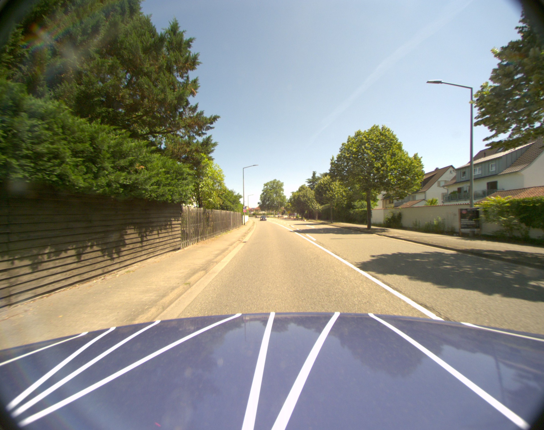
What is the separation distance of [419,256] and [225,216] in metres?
13.2

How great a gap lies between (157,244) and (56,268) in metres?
2.89

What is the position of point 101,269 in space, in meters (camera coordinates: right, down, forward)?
(-4.04, 1.22, 4.51)

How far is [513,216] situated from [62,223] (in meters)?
16.0

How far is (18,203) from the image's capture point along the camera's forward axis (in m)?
3.08

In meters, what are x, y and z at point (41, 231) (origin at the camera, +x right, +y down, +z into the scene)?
(-4.08, 0.25, 3.36)

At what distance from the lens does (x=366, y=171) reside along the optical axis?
661 inches

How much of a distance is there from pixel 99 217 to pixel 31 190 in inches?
72.7

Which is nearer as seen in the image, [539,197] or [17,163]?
[17,163]

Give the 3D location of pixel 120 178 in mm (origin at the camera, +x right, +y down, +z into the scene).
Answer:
(-3450, -872, 4315)

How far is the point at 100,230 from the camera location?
4.48m

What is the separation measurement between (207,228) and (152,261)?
529 centimetres

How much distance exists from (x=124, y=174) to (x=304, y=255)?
6.81 meters

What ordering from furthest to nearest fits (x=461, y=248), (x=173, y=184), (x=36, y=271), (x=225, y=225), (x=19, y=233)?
(x=225, y=225) > (x=461, y=248) > (x=173, y=184) > (x=36, y=271) > (x=19, y=233)

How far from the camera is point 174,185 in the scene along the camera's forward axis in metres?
6.12

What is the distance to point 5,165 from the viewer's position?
8.16 ft

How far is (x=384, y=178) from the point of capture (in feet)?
43.5

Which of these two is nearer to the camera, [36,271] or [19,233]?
[19,233]

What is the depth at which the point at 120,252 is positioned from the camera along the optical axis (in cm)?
506

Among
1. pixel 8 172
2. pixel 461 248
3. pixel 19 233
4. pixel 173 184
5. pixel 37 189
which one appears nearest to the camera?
pixel 8 172

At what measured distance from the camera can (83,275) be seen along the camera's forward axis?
160 inches

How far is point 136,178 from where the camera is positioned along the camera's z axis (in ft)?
15.9

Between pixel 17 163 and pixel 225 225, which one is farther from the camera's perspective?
pixel 225 225
